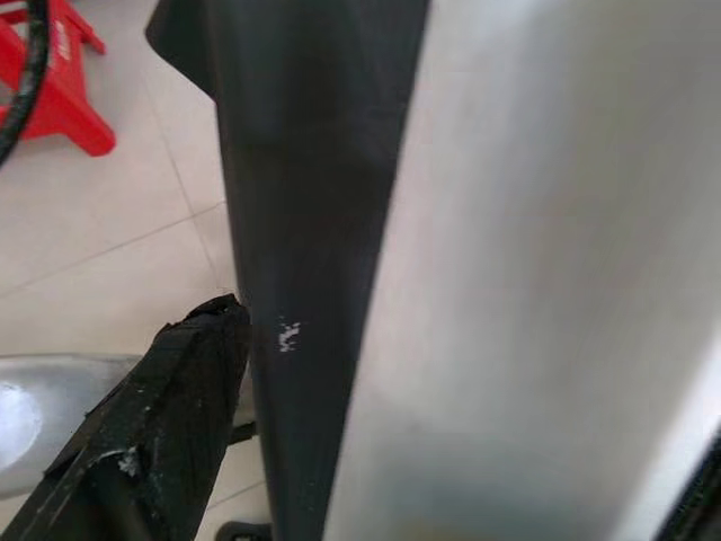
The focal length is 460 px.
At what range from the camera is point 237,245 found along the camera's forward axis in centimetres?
17.9

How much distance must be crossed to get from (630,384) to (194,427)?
63 mm

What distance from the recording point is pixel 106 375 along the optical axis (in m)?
0.35

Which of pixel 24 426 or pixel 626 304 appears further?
pixel 24 426

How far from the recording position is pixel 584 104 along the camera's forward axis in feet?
0.14

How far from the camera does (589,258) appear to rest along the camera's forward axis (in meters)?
0.05

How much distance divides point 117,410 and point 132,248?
924mm

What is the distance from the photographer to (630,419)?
50mm

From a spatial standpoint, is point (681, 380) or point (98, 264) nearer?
point (681, 380)

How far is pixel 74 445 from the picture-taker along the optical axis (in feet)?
0.20

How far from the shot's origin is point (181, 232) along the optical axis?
0.90 m

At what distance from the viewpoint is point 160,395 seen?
67 millimetres

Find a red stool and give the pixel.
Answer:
(56, 79)

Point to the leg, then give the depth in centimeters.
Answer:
(563, 283), 5.0 centimeters

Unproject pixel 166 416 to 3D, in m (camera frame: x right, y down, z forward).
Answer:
(-0.028, 0.022, 0.066)

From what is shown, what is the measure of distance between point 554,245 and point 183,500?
65mm

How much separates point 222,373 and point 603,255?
6.9 centimetres

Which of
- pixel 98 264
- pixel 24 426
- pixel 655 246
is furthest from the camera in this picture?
pixel 98 264

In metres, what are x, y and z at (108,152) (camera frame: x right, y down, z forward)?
(-0.530, -0.238, 0.948)
